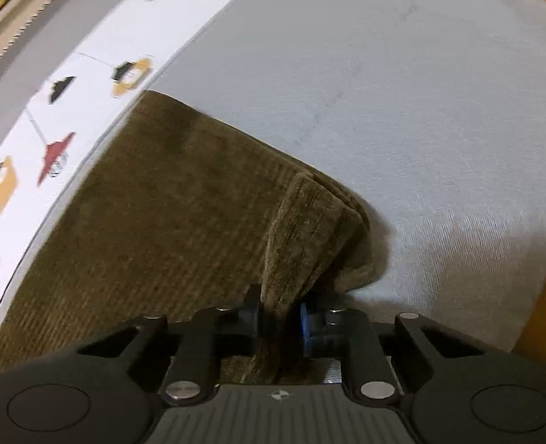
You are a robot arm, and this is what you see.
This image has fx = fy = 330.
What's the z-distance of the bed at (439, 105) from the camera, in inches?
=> 7.4 in
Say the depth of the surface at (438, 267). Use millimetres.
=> 156 mm
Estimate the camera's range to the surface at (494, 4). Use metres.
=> 0.205 m
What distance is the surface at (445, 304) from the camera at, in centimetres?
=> 14.8 cm
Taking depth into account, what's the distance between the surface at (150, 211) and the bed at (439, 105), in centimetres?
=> 21.3 cm
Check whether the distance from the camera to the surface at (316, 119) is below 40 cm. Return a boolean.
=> true
